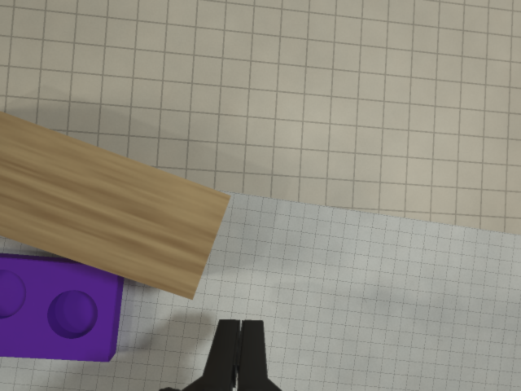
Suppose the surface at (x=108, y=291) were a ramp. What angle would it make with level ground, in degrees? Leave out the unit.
0
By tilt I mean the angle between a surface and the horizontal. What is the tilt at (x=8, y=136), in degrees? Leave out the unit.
0
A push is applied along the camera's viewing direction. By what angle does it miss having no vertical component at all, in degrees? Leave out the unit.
84
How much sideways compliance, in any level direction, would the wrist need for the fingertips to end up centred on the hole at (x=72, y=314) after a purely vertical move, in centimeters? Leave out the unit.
8
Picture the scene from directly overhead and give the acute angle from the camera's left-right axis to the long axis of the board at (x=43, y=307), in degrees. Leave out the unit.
6
